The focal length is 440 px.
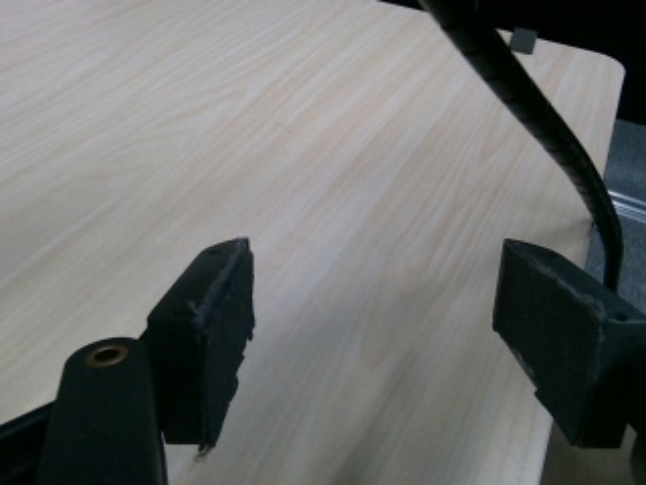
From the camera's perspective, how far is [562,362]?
0.08m

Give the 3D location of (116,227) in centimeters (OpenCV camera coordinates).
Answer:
(-10.3, -0.8, 22.2)

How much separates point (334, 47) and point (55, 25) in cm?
23.9

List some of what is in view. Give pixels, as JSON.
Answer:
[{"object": "black ribbed cable", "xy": [537, 112]}]

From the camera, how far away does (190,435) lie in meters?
0.07

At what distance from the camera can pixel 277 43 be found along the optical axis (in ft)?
1.18

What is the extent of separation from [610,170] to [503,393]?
54.26 inches

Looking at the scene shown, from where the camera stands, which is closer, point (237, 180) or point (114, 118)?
point (237, 180)

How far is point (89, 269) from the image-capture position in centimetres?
20.4

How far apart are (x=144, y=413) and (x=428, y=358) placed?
0.450 feet

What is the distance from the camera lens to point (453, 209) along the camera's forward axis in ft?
0.76

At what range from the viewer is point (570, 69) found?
0.34 metres

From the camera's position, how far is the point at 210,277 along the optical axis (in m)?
0.08

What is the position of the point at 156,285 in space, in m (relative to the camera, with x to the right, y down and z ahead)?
(-0.074, 0.019, 0.198)

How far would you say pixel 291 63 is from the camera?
1.105 ft

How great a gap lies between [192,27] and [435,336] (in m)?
0.34

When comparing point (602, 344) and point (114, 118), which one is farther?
point (114, 118)

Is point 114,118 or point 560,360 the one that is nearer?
point 560,360
